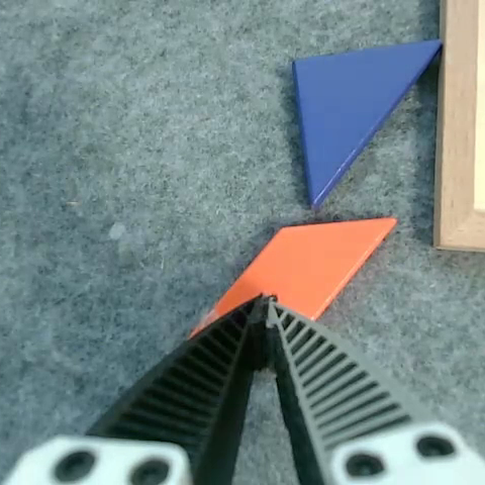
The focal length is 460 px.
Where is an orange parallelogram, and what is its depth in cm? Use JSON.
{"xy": [316, 264], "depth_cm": 13.1}
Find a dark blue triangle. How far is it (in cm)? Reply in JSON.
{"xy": [352, 101], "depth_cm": 13.9}
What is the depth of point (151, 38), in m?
0.159
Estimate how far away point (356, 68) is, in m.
0.140
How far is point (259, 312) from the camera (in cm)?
11.6
